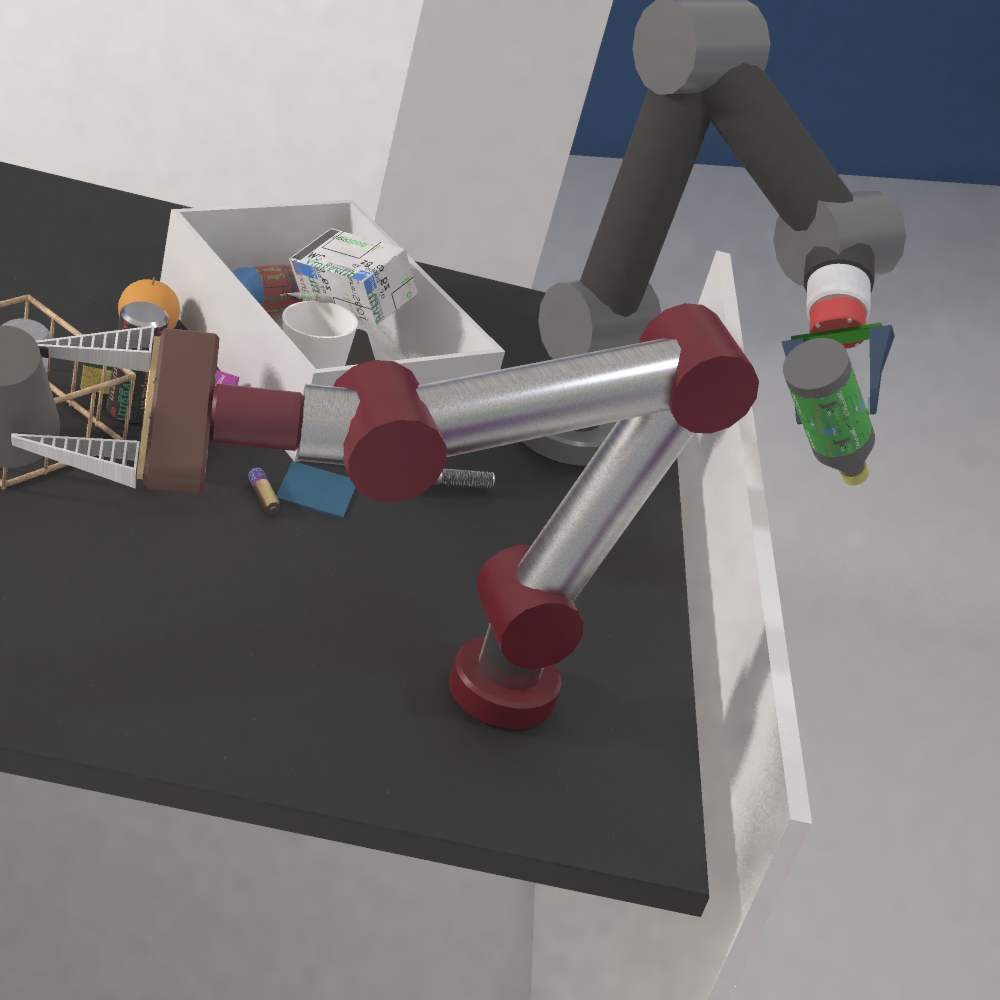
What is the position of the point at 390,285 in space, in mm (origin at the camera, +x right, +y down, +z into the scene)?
(-131, -256, 2159)

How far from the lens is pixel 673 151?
198.1cm

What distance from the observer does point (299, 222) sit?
7.688 ft

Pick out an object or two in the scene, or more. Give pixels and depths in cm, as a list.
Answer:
- bottle [831, 406]: 181.1 cm
- battery [264, 491]: 196.9 cm

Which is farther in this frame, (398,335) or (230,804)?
(398,335)

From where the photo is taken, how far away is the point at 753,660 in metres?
1.824

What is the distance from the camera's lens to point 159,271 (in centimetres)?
234.5

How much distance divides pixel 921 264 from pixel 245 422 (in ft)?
13.464

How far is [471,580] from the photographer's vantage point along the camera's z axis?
77.04 inches

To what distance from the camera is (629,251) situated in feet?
6.750

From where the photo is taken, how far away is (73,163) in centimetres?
340.6

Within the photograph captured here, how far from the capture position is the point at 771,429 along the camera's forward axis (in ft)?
13.869

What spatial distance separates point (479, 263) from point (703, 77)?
2.236m

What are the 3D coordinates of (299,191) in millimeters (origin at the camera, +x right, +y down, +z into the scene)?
(-379, -584, 3417)

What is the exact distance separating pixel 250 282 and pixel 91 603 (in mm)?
617

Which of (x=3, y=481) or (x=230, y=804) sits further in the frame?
(x=3, y=481)

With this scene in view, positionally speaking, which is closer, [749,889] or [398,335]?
[749,889]

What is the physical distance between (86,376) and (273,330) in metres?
0.221
